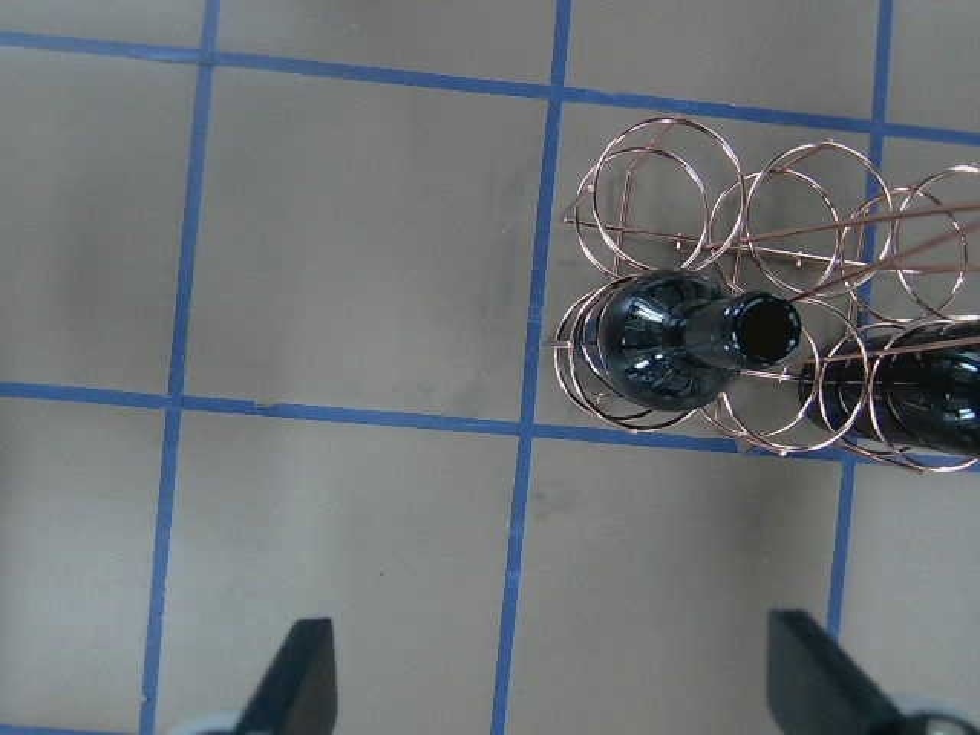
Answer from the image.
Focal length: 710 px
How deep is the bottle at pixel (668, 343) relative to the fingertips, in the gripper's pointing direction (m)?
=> In the pointing direction, the distance still to close between the jaws and the bottle at pixel (668, 343) is 0.170 m.
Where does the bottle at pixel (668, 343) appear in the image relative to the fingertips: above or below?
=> The bottle at pixel (668, 343) appears above the fingertips in the image.
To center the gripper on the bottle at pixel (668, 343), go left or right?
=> To grasp the bottle at pixel (668, 343), the jaws have to slide right.
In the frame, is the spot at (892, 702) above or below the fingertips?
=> The spot at (892, 702) appears below the fingertips in the frame.
